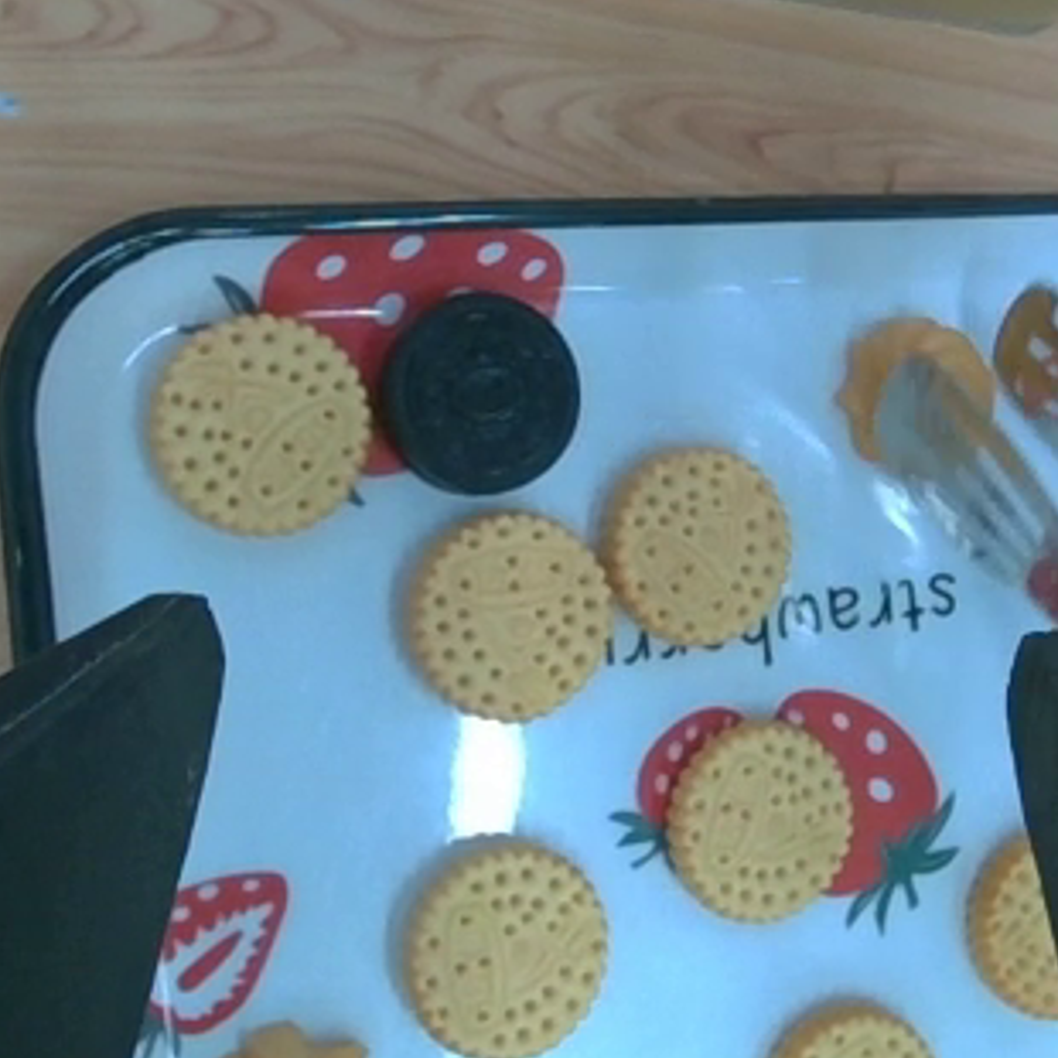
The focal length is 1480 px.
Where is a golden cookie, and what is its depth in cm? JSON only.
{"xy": [510, 916], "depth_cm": 33.0}
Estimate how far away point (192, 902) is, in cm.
31.5
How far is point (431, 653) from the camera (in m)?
0.33
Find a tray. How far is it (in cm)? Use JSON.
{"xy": [721, 295], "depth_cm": 37.1}
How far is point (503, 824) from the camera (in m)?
0.34
